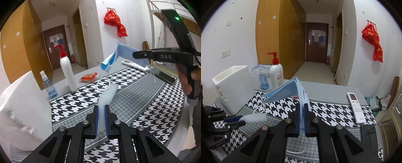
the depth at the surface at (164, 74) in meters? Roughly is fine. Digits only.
0.32

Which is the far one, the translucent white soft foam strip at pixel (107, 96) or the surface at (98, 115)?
translucent white soft foam strip at pixel (107, 96)

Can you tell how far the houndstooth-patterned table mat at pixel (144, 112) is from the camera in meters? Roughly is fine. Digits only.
0.19

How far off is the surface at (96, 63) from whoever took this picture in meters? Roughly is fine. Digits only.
1.69

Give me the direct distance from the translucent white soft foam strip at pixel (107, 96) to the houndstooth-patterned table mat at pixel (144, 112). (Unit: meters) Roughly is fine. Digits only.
0.14

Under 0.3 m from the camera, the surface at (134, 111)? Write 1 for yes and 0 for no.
1

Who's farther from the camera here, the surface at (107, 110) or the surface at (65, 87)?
surface at (65, 87)

